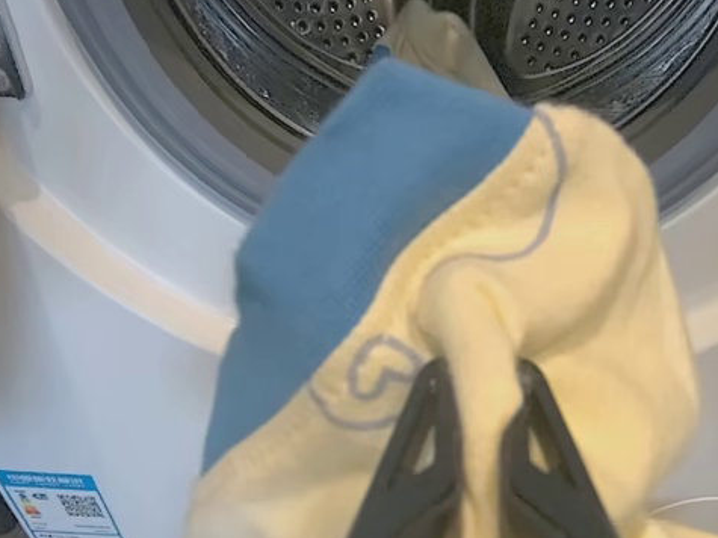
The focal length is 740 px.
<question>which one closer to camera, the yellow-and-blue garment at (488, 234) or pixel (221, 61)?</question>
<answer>The yellow-and-blue garment at (488, 234)</answer>
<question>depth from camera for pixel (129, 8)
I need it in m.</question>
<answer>0.333 m</answer>
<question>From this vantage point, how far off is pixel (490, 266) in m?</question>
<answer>0.095 m</answer>
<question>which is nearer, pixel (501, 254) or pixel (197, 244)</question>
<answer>Pixel (501, 254)</answer>
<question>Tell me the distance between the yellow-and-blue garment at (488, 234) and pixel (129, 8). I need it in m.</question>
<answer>0.282 m</answer>
